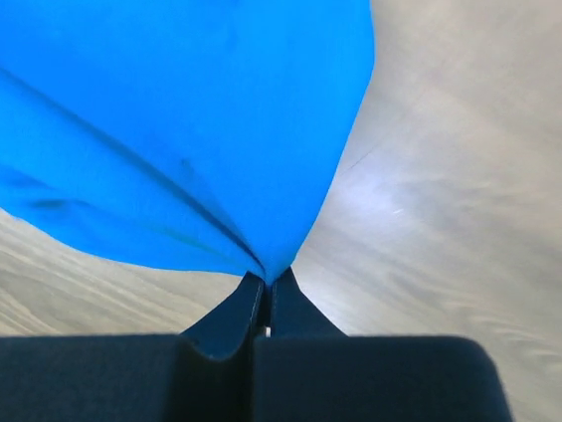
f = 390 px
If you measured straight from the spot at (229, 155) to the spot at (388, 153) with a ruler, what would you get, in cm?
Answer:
10.4
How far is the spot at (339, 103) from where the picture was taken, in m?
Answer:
0.236
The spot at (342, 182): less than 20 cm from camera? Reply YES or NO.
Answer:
NO
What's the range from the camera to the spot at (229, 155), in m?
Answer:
0.242
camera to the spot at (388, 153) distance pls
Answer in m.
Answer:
0.260
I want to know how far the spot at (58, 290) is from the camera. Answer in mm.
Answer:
275
